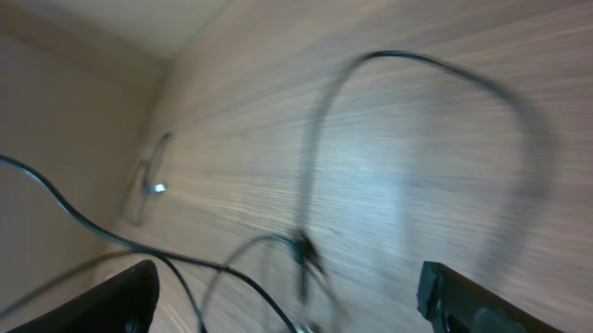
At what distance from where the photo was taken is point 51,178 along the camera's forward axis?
0.746 meters

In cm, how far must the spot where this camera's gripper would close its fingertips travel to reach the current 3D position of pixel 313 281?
13.8

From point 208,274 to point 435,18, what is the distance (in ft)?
1.067

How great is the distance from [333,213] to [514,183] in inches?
4.55

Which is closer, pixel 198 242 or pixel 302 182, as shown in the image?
pixel 302 182

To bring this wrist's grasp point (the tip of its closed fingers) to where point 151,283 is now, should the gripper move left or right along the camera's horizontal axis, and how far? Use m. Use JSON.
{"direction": "left", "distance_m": 0.042}

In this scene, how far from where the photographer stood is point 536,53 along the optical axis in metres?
0.152

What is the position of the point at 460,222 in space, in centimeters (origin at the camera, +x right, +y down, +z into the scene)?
(8.8, 3.0, 15.8)

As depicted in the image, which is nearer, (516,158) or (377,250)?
(516,158)

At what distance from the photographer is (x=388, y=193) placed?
195 millimetres

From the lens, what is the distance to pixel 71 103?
77.1 cm

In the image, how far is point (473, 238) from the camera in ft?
0.496

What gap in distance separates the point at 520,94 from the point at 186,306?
0.379m

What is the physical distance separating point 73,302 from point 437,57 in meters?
0.216

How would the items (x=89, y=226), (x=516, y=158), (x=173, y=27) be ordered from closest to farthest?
(x=516, y=158), (x=173, y=27), (x=89, y=226)

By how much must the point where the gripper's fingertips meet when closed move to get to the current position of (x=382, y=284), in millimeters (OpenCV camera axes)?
(54, 37, 86)

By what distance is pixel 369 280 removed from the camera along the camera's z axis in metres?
0.188

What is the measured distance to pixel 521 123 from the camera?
0.149 m

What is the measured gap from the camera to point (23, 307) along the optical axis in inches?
27.60

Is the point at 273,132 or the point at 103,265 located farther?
the point at 103,265

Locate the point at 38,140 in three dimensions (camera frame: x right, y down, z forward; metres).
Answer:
(-0.626, -0.063, 0.730)

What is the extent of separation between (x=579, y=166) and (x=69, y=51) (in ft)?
3.262

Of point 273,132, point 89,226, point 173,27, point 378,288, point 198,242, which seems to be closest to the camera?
point 378,288

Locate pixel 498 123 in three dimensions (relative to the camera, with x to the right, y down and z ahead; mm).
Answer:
(108, -22, 157)

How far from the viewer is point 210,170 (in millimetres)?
407

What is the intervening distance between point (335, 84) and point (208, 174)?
0.229 metres

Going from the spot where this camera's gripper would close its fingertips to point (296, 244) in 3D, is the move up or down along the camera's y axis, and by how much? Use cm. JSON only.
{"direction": "down", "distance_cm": 3.0}
